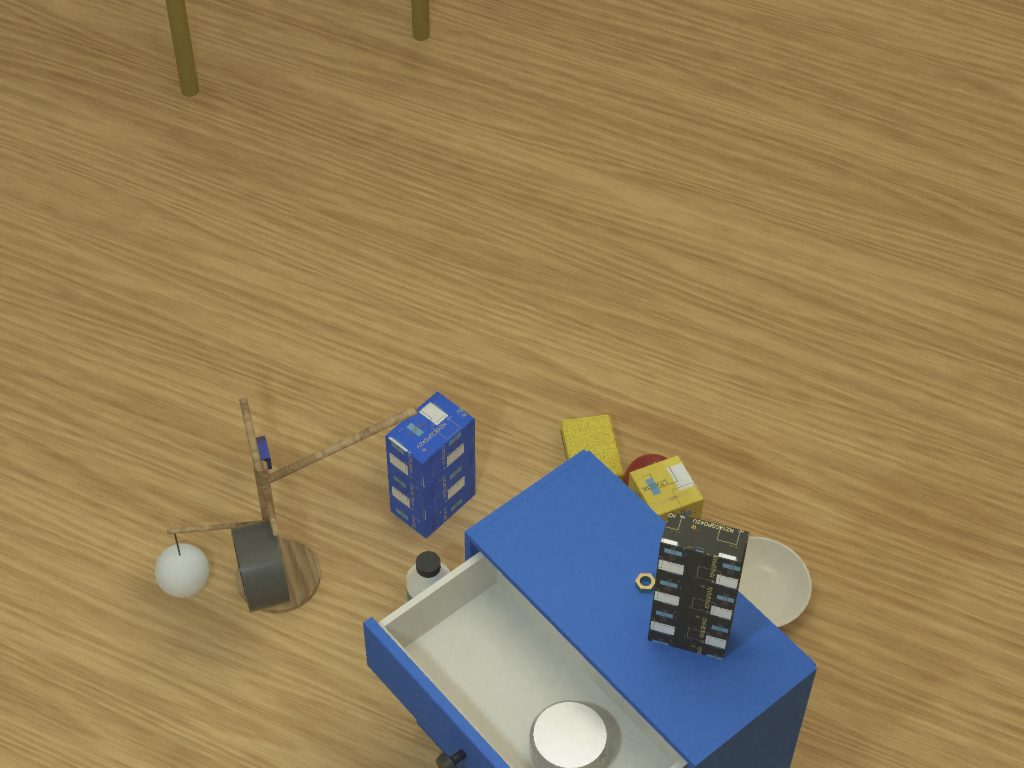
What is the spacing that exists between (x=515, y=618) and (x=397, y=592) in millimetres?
315

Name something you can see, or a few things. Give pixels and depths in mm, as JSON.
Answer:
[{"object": "box", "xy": [431, 464], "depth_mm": 2347}]

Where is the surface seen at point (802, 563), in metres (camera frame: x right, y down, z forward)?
(0.367, 0.227, 2.404)

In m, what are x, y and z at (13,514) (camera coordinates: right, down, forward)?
(-0.649, 0.170, 2.477)

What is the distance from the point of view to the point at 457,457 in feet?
7.857

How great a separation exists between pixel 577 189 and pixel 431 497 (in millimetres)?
652

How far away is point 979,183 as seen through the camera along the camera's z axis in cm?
286.0

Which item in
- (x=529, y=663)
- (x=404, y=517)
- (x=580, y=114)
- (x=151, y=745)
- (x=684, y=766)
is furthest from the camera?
(x=580, y=114)

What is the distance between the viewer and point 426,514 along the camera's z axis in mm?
2417

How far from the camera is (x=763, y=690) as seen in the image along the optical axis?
1964 mm

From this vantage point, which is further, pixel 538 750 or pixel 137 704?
pixel 137 704

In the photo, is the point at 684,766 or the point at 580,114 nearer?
the point at 684,766

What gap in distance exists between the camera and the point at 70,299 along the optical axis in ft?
8.867

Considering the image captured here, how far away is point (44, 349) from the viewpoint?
104.19 inches

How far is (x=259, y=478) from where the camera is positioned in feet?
7.324

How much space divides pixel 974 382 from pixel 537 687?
88.5 cm

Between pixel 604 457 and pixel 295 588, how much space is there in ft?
1.446

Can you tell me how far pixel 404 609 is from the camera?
205.3 cm
